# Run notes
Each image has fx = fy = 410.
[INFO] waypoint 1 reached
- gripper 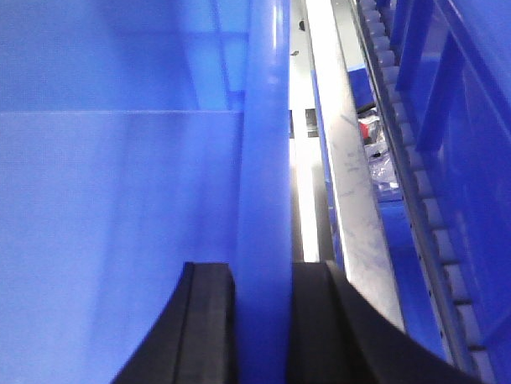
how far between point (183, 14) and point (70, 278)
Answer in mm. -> 184mm
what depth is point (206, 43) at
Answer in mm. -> 270mm
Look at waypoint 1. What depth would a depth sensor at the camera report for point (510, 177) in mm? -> 238mm
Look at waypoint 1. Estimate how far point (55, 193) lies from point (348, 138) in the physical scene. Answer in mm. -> 269mm
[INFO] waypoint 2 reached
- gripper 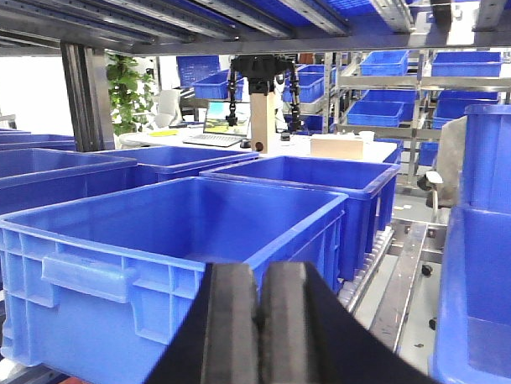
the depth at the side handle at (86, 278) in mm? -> 363mm
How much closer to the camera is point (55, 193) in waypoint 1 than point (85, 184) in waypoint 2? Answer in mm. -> 454mm
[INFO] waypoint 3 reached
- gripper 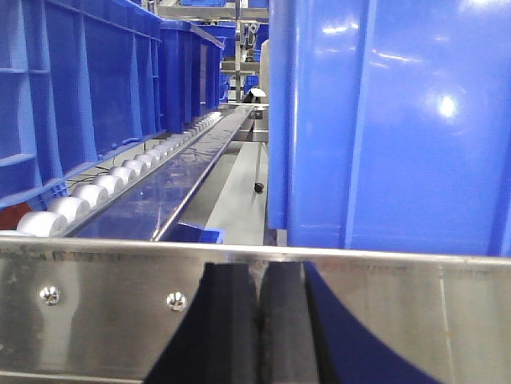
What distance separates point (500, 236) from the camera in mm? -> 201mm
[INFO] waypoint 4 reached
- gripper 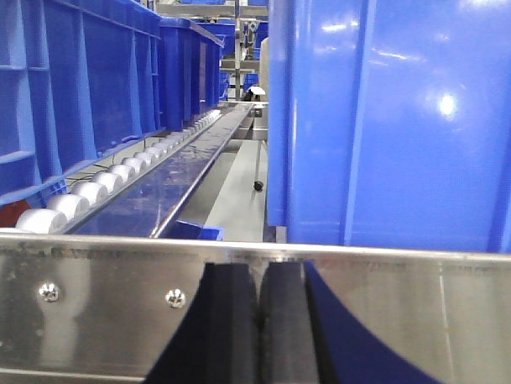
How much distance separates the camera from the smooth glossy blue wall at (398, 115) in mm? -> 194mm
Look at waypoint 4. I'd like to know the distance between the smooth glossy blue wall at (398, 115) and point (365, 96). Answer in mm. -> 19mm
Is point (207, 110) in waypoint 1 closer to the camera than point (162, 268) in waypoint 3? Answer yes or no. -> No
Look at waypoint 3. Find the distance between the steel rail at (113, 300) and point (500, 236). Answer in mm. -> 189mm
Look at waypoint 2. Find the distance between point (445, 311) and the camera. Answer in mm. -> 332mm
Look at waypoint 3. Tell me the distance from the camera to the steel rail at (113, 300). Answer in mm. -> 201mm
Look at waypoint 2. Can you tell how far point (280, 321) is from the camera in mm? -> 96mm
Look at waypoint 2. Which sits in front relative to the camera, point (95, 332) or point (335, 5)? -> Point (95, 332)
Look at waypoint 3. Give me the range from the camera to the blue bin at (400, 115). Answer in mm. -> 193mm
